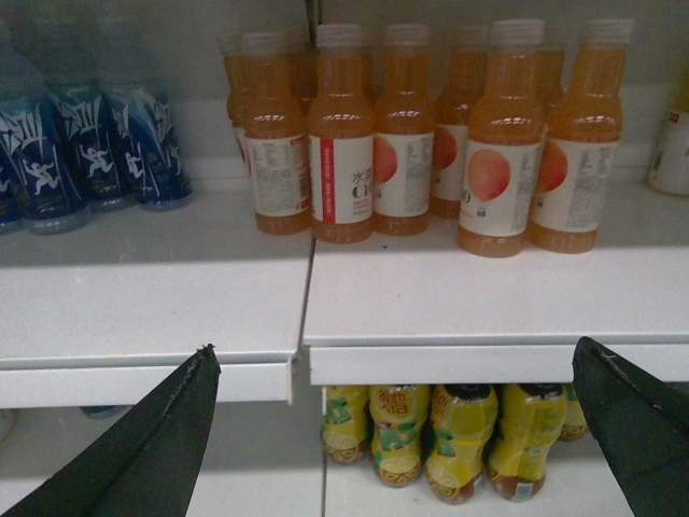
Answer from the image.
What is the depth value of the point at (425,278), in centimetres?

37.7 cm

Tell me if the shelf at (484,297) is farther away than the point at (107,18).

No

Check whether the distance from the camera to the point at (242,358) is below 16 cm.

No

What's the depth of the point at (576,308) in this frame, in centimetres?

33.6 cm

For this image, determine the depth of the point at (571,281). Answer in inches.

14.5 in

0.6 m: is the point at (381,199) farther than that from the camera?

No

